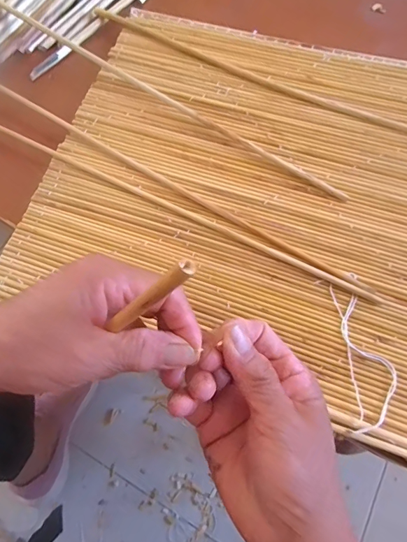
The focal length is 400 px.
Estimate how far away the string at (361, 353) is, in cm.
34.9
